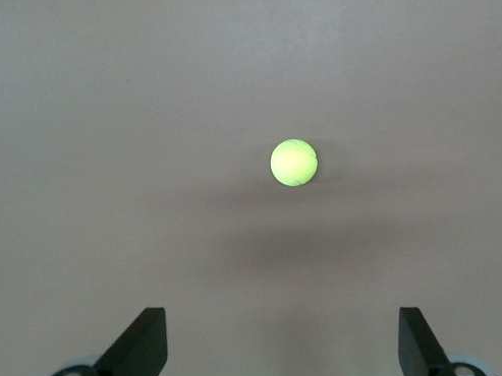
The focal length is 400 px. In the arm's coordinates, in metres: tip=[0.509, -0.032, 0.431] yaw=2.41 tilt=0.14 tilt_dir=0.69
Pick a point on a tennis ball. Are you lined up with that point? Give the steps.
Tennis ball: pixel (292, 163)
Where the gripper would land: (306, 146)
Offset right in the picture ≈ -0.020 m
Offset up in the picture ≈ -0.019 m
Picture right, in the arm's axes = (cos(yaw), sin(yaw)) = (cos(2.41), sin(2.41)) = (-0.744, 0.668)
Picture up, in the arm's axes = (-sin(yaw), cos(yaw)) = (-0.668, -0.744)
Move = offset right × picture right + offset up × picture up = -0.020 × (-0.744, 0.668) + (-0.019) × (-0.668, -0.744) = (0.028, 0.001) m
New position = tip + move = (0.509, -0.032) + (0.028, 0.001) = (0.537, -0.031) m
Distance to move = √(0.028² + 0.001²) = 0.028 m
Lined up (within 0.02 m)? 0.028 ≥ 0.02, so no
